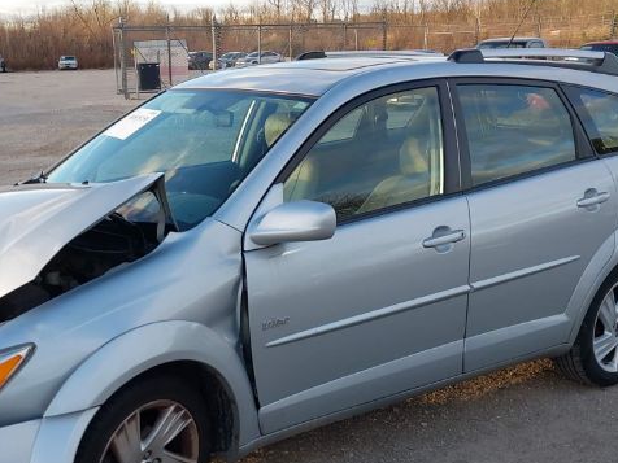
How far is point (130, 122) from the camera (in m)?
4.535
